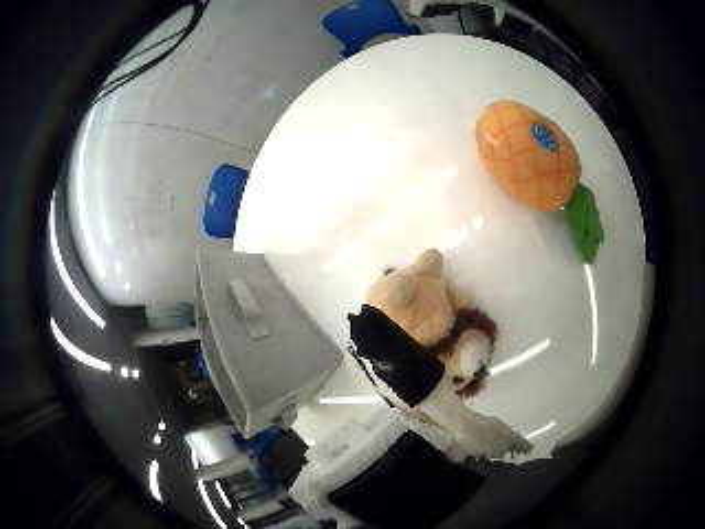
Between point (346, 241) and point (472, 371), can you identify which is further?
point (346, 241)

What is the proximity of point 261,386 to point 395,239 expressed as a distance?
22.9 centimetres

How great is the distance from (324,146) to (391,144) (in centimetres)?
13.9

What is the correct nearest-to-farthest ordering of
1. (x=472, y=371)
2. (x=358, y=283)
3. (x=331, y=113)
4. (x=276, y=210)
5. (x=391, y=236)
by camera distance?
1. (x=472, y=371)
2. (x=391, y=236)
3. (x=358, y=283)
4. (x=331, y=113)
5. (x=276, y=210)

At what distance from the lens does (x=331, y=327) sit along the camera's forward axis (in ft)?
0.832

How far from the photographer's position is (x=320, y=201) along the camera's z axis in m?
0.271

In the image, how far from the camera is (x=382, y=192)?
0.204m

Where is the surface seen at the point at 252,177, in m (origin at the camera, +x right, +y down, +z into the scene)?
(-0.335, -0.286, 0.480)

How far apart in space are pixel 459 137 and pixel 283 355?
34.6 centimetres

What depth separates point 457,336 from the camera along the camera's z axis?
111 mm

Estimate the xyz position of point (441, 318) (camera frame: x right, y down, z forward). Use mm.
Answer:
(70, 44, 114)

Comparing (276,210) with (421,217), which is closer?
(421,217)

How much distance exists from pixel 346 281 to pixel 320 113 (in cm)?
36.1

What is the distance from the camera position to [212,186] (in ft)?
2.419

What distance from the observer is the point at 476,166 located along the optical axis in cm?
13.4

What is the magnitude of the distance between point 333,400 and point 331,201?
354 mm

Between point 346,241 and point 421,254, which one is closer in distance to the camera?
point 421,254

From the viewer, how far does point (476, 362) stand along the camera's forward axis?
8.6cm

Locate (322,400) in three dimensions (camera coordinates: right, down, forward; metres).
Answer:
(-0.055, 0.278, 0.267)

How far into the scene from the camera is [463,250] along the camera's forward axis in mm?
150

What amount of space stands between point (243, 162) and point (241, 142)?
218mm

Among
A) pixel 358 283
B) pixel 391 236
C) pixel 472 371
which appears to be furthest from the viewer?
pixel 358 283

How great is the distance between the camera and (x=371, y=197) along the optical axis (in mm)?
214
